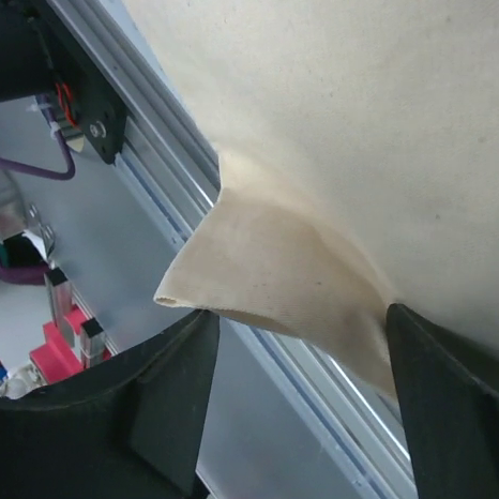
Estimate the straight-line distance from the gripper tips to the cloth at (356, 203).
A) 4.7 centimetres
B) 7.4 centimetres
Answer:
A
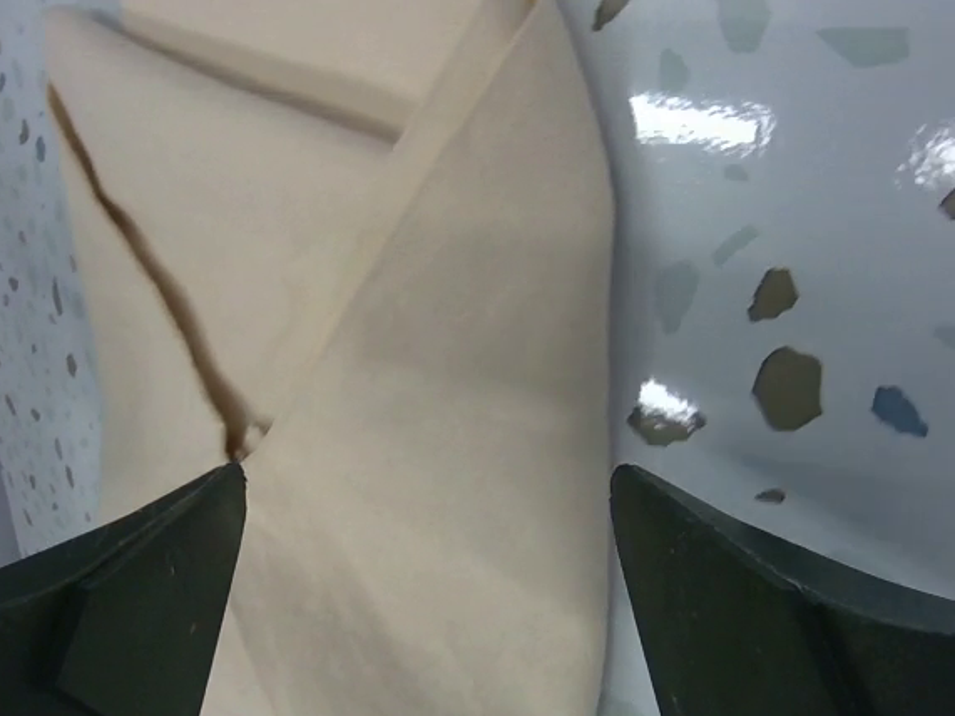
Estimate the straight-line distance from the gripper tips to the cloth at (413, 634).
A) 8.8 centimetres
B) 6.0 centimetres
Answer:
A
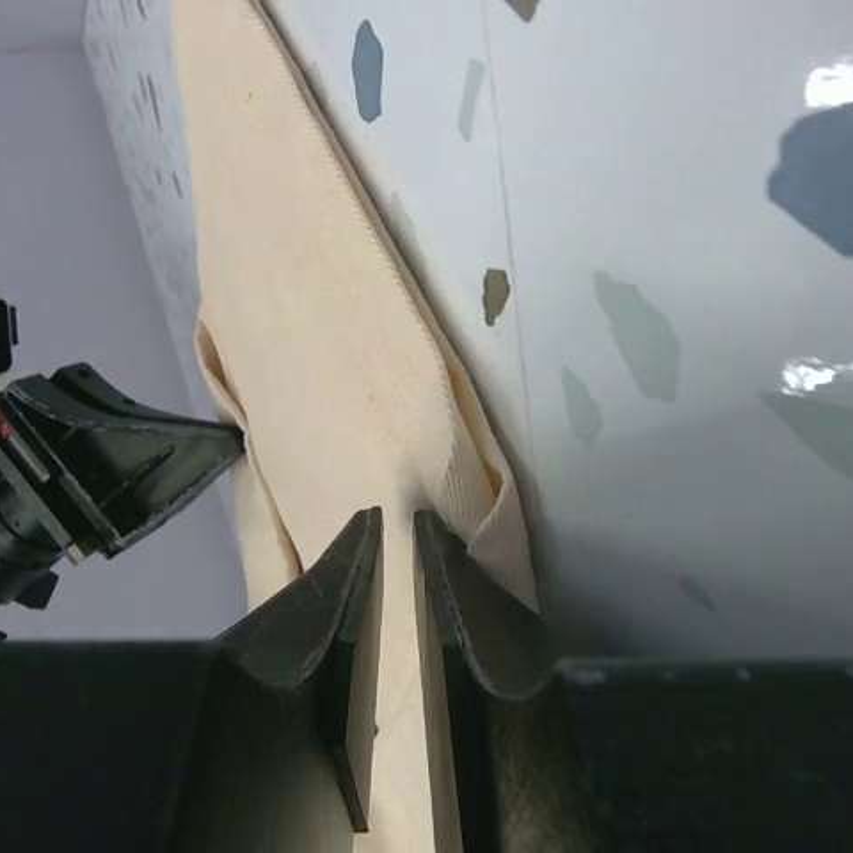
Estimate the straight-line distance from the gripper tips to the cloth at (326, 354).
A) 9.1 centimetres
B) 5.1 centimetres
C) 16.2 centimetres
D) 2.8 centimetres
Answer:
B
